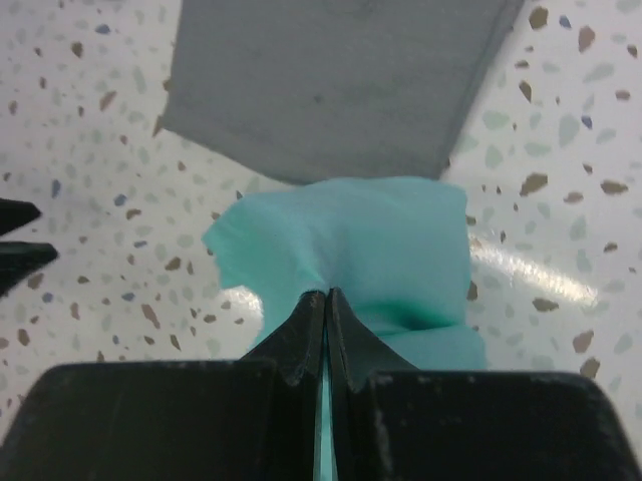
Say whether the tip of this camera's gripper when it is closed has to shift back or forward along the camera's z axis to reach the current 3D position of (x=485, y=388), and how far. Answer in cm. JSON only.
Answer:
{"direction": "back", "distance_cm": 11.7}

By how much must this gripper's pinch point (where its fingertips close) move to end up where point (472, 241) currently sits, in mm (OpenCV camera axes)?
(124, -23, 187)

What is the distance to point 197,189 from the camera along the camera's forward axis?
1.312ft

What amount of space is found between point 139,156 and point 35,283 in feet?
0.644

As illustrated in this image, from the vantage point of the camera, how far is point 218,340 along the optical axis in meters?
0.392

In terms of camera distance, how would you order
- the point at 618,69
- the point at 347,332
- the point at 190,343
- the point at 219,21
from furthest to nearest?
the point at 190,343, the point at 219,21, the point at 618,69, the point at 347,332

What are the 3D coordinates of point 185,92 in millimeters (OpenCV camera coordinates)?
(-137, -147, 373)

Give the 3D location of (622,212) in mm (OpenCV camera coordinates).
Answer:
(233, -27, 310)

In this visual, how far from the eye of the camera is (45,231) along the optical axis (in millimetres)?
446

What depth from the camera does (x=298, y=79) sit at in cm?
35.3

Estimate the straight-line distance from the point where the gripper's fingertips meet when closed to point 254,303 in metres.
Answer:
0.247

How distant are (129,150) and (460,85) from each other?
337 mm

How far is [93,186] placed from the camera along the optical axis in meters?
0.430

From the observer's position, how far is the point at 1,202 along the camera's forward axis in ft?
0.907

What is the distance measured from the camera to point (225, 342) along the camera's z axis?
390 mm

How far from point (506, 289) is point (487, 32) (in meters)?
0.210

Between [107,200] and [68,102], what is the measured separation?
0.412 feet

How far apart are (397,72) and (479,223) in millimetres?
146

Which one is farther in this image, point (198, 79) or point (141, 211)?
point (141, 211)

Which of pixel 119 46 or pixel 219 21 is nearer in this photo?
pixel 219 21

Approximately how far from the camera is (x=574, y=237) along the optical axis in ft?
1.042

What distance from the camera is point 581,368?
1.035 ft

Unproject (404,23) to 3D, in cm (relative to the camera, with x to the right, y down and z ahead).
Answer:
(6.4, -18.9, 33.1)

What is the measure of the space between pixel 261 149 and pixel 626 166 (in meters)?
0.302

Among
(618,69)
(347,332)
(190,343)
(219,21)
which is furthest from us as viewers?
(190,343)

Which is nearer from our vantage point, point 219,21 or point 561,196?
point 561,196

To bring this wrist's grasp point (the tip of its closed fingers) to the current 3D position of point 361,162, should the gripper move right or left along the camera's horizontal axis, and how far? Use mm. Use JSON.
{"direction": "right", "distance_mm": 29}
